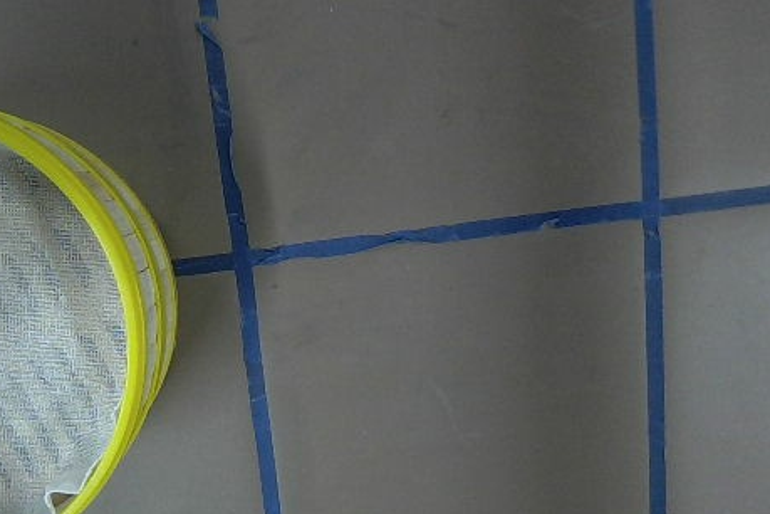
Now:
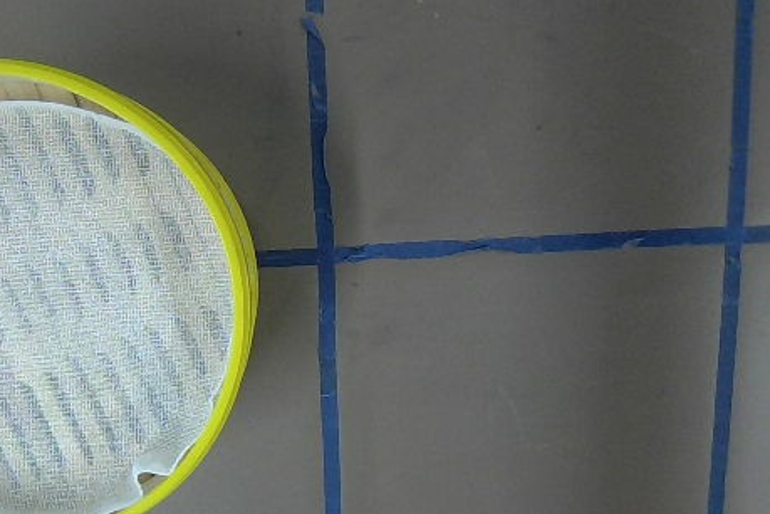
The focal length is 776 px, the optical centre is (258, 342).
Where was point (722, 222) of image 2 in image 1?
[637, 197]
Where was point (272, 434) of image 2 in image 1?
[205, 442]
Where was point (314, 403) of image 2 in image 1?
[244, 409]
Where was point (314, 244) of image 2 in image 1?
[229, 249]
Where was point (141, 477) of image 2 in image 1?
[54, 498]
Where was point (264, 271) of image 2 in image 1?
[182, 279]
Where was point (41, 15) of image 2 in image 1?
out of view
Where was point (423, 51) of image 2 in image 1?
[321, 47]
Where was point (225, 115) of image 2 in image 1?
[129, 126]
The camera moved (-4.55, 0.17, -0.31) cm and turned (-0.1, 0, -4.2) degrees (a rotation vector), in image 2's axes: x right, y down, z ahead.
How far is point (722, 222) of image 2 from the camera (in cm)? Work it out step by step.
In image 1: (637, 197)
Lens distortion: small
With the camera's turn undone = (637, 197) rotated by (0.1, 0, 4.2) degrees = (647, 224)
Disparity in x = 647 - 722 = -75 px
Pixels from centre = 647 - 258 = 389 px
Depth = (focal length * move right - pixels from centre * move ahead) / disparity = (776 * (-4.55) - 389 * (-0.31)) / (-75) = (-3530.8 - (-120.59)) / (-75) = -3410.21 / (-75) = 45.5 cm
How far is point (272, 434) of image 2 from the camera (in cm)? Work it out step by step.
In image 1: (205, 442)
Lens distortion: small
With the camera's turn undone = (205, 442) rotated by (0.1, 0, 4.2) degrees = (198, 436)
Disparity in x = 198 - 272 = -74 px
Pixels from centre = 198 - 258 = -60 px
Depth = (focal length * move right - pixels from centre * move ahead) / disparity = (776 * (-4.55) - (-60) * (-0.31)) / (-74) = (-3530.8 - 18.6) / (-74) = -3549.4 / (-74) = 48.0 cm
